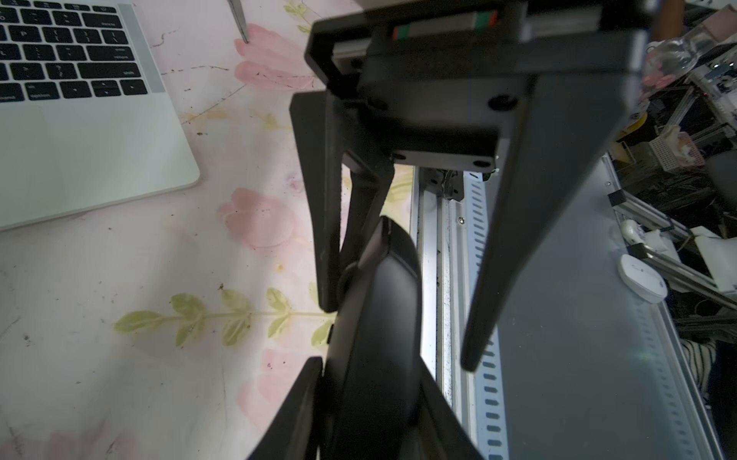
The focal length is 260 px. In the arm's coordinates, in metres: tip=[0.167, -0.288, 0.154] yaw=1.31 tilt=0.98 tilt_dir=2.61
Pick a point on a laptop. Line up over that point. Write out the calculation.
Laptop: pixel (96, 147)
Spot straight below the gripper: (363, 370)
Error right in the image ≈ -0.181 m
Error up in the image ≈ 0.148 m
Image right, in the arm's axes = (cos(yaw), sin(yaw)) = (cos(1.31), sin(1.31)) = (0.258, 0.966)
Image up, in the arm's axes = (-sin(yaw), cos(yaw)) = (-0.966, 0.258)
Move = error right * image right + error up * image up = -0.181 * (0.258, 0.966) + 0.148 * (-0.966, 0.258) = (-0.190, -0.137) m
Goal = tip + move = (0.167, -0.288) + (-0.190, -0.137) = (-0.023, -0.425) m
Length of the move = sqrt((-0.190)^2 + (-0.137)^2) = 0.234 m
Already lined up (within 0.02 m)? 0.234 >= 0.02, so no
